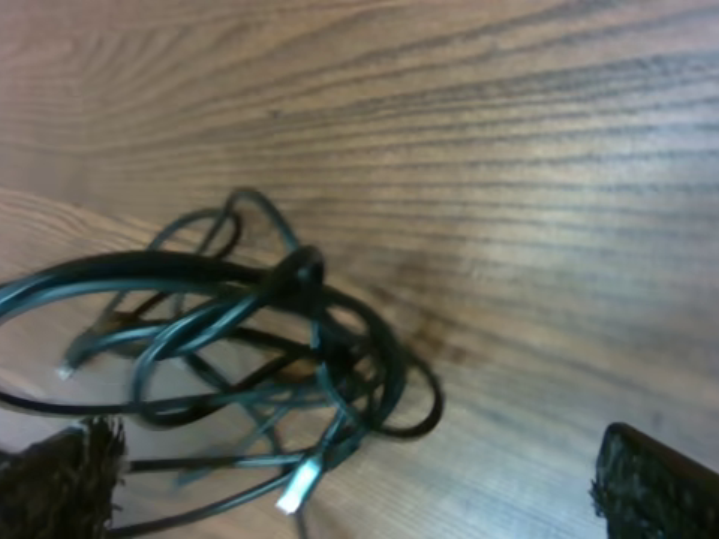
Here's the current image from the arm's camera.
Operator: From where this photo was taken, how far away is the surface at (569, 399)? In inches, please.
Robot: In this image, the depth of the surface at (569, 399) is roughly 7.0 in.
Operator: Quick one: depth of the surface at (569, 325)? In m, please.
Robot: From the lens, the surface at (569, 325) is about 0.175 m away.
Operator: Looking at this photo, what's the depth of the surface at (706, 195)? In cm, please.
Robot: From the lens, the surface at (706, 195) is about 15.0 cm away.
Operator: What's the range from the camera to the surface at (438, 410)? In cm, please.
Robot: The surface at (438, 410) lies at roughly 20.7 cm from the camera.
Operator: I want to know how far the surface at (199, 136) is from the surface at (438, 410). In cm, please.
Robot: distance from the surface at (199, 136) to the surface at (438, 410) is roughly 20.2 cm
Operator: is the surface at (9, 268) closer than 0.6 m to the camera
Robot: yes
